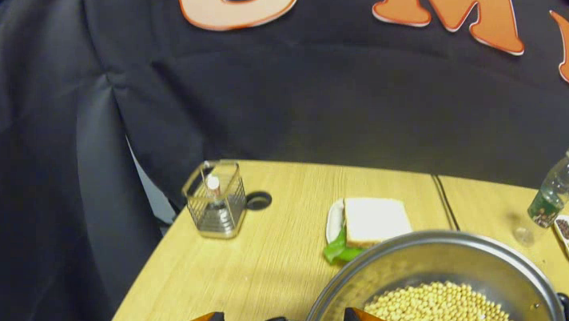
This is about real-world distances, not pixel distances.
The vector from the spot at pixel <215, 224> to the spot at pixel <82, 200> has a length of 41.5 centimeters.
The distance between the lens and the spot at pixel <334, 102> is 52.8 centimeters.
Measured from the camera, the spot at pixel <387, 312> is 21.8 centimeters away.
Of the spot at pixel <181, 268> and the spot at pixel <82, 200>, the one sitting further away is the spot at pixel <82, 200>.
